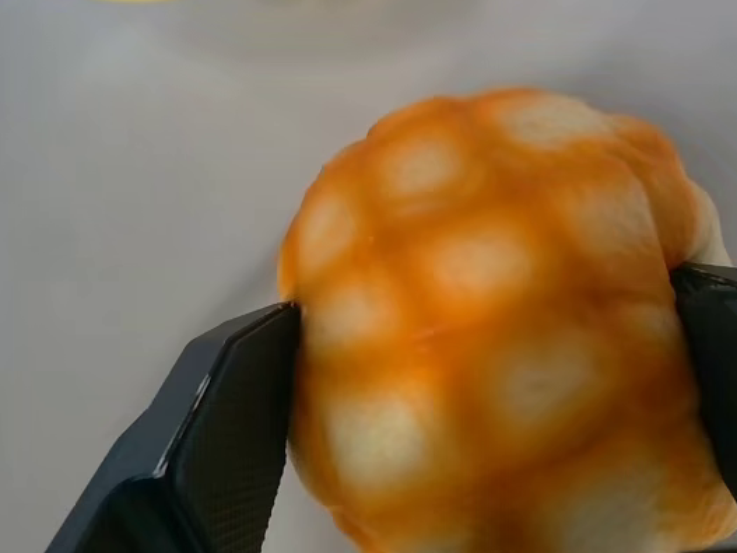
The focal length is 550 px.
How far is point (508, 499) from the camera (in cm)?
7.0
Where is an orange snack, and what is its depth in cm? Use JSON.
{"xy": [497, 391], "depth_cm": 7.0}
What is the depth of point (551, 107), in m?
0.091
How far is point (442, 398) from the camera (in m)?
0.072
